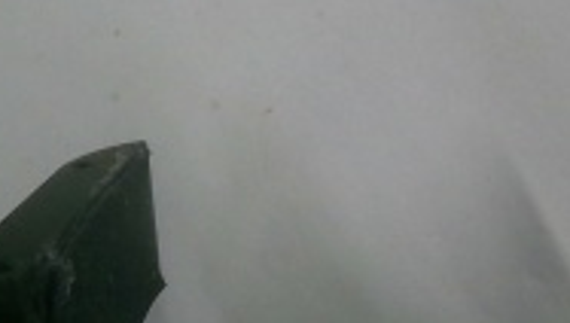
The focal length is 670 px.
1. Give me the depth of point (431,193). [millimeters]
124 millimeters.
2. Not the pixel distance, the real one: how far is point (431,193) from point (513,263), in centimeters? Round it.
2 centimeters.
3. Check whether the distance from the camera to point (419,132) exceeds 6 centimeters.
Yes.
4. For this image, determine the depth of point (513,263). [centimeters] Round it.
12 centimeters.
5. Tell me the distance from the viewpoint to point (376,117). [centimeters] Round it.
13 centimeters.
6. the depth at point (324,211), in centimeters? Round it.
12 centimeters.
